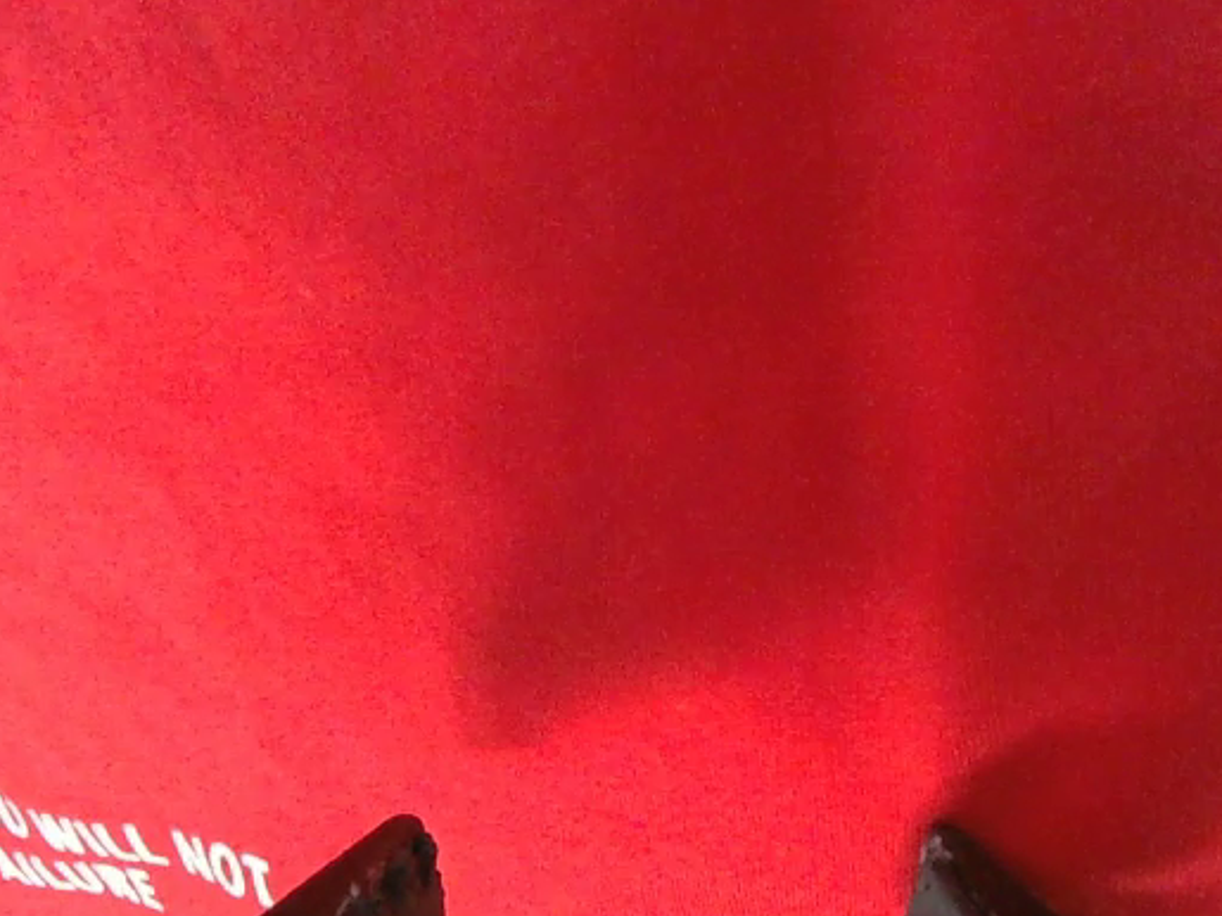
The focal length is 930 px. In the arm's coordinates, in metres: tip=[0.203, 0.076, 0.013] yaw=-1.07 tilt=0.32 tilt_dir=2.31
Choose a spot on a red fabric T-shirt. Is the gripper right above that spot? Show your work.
Red fabric T-shirt: pixel (622, 620)
Spot straight below the gripper: (689, 838)
Error right in the image: about -0.006 m
Error up in the image: about 0.028 m
Image right, in the arm's axes = (cos(yaw), sin(yaw)) = (cos(-1.07), sin(-1.07)) = (0.480, -0.877)
Image up, in the arm's axes = (-sin(yaw), cos(yaw)) = (0.877, 0.480)
Move = error right * image right + error up * image up = -0.006 * (0.480, -0.877) + 0.028 * (0.877, 0.480) = (0.022, 0.019) m
New position = tip + move = (0.203, 0.076) + (0.022, 0.019) = (0.225, 0.095) m
Length of the move = sqrt(0.022^2 + 0.019^2) = 0.029 m
Lined up (within 0.02 m)? 0.029 >= 0.02, so no
